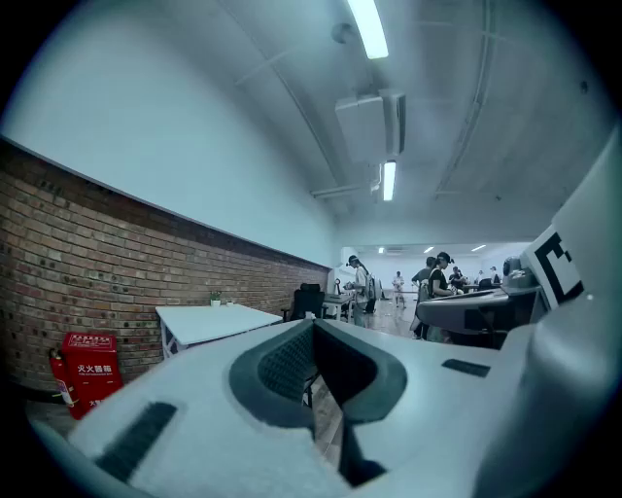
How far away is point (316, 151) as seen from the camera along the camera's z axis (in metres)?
2.27

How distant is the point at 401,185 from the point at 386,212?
915 mm

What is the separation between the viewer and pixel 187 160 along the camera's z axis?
0.82 m

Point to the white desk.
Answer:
[210, 320]

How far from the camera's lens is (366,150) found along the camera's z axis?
1.66 m

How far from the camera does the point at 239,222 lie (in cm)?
133.5

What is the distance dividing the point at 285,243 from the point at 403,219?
10.338ft

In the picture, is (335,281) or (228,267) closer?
(228,267)

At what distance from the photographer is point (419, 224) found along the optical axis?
10.299 ft

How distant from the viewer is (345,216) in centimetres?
420.2

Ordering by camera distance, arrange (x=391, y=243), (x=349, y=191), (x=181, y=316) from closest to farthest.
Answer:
(x=181, y=316) → (x=349, y=191) → (x=391, y=243)

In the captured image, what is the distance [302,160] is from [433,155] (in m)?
2.44

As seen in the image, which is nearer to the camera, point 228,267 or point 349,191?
point 228,267

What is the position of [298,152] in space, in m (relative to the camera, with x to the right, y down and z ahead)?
(-0.196, -1.710, 2.305)

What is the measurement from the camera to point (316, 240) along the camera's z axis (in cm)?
303.4

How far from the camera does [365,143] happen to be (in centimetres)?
155.9

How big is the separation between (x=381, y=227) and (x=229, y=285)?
365.5 centimetres

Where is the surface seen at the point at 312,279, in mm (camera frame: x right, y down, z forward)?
(54, 673, 3124)
